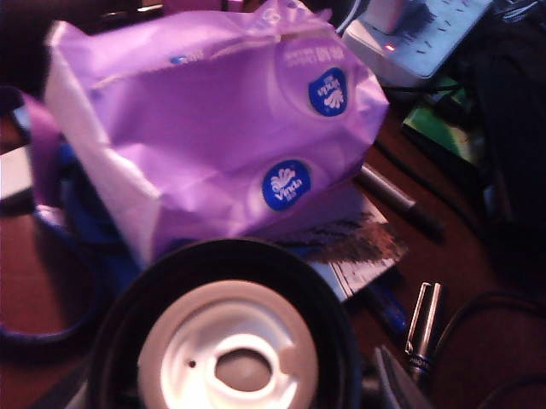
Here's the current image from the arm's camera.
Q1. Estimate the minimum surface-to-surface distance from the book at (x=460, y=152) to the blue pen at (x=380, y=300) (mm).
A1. 102 millimeters.

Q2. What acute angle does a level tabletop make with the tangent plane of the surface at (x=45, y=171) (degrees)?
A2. 52 degrees.

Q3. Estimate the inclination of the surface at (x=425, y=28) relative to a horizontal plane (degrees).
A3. 3 degrees.

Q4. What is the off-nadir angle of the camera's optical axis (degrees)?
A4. 31 degrees.

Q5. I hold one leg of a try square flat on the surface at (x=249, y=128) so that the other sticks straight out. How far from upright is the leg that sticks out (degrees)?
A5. 40 degrees.

